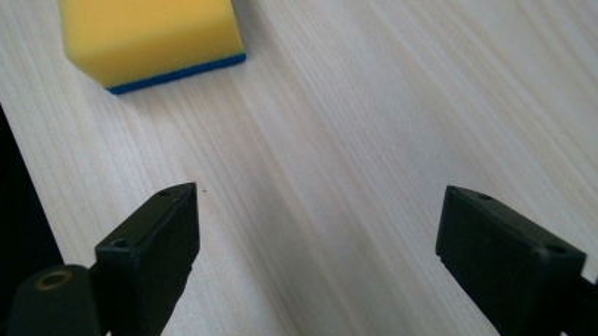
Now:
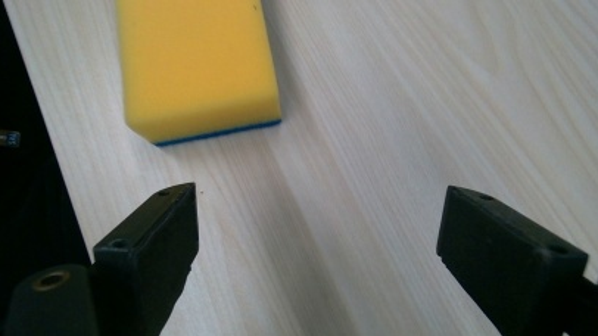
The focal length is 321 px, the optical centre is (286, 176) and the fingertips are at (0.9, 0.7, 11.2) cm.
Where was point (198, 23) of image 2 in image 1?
out of view
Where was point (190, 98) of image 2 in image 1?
[137, 25]
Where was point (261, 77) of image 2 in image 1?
out of view
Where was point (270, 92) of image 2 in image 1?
[223, 11]
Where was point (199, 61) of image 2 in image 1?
out of view
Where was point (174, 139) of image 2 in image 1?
[129, 82]
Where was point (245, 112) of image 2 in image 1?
[202, 43]
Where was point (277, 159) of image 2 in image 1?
[250, 109]
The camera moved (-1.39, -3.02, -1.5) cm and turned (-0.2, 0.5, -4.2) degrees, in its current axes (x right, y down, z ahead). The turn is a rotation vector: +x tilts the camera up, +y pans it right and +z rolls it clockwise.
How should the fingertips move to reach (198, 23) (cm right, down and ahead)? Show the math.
In image 1: out of view, so can't triangulate
Estimated depth: about 14.7 cm
Right of the camera = (x - centre x) * depth / focal length = (198 - 286) * 14.7 / 321 = -4.0 cm
Down from the camera = (y - centre y) * depth / focal length = (23 - 176) * 14.7 / 321 = -7.0 cm
Offset = (right, down, depth) - fingertips = (-4.0, -7.0, 14.7) - (0.9, 0.7, 11.2) = (-4.9, -7.7, 3.5) cm
Is that point where the fingertips would close? no
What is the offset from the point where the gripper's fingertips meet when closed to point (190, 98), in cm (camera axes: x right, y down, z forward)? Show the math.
In image 1: (137, 25)
Lens distortion: small
Corrected for the turn = (137, 25) rotated by (0.2, -0.5, 4.2) degrees = (145, 12)
Shift in y = 12 - 98 = -86 px
Pixels from centre = 12 - 176 = -164 px
Depth = (focal length * move down - pixels from centre * move ahead) / shift = (321 * (-3.02) - (-164) * (-1.5)) / (-86) = (-969.42 - 246) / (-86) = -1215.42 / (-86) = 14.1 cm
Right of the camera = (x - centre x) * depth / focal length = (190 - 286) * 14.1 / 321 = -4.2 cm
Down from the camera = (y - centre y) * depth / focal length = (98 - 176) * 14.1 / 321 = -3.4 cm
Offset = (right, down, depth) - fingertips = (-4.2, -3.4, 14.1) - (0.9, 0.7, 11.2) = (-5.1, -4.1, 2.9) cm
Is that point where the fingertips would close? no
